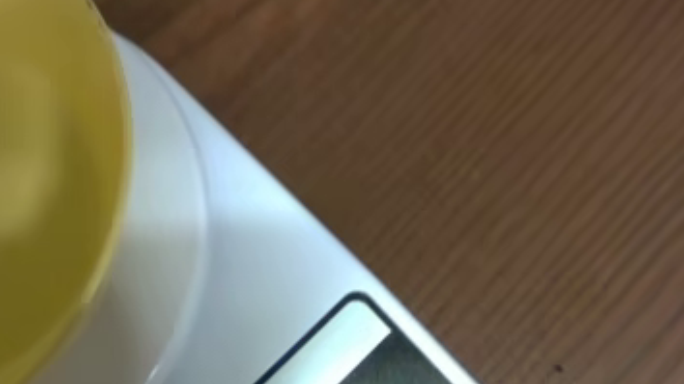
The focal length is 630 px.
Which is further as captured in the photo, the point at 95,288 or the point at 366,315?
the point at 366,315

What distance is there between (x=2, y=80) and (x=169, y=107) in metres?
0.04

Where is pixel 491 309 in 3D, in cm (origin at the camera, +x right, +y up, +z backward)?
(4.4, -3.6, -19.6)

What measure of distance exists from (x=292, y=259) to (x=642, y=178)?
11.8 cm

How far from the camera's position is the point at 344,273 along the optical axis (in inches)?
6.76

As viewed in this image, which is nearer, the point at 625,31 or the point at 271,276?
the point at 271,276

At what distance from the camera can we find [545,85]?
223 millimetres

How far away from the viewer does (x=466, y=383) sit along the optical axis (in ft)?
0.56

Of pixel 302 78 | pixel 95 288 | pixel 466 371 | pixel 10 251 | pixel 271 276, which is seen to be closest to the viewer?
pixel 95 288

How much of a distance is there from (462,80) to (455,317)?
7.9cm

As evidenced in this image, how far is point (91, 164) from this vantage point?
14.3 cm

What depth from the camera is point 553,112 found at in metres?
0.22

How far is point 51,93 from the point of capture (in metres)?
0.15

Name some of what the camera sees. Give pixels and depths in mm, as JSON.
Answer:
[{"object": "white rectangular digital scale", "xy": [196, 269], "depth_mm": 159}]

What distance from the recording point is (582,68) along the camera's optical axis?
0.23m

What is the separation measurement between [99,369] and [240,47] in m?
0.12

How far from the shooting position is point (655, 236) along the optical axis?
0.21m

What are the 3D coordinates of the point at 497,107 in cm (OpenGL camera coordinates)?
(4.9, 2.7, -21.8)
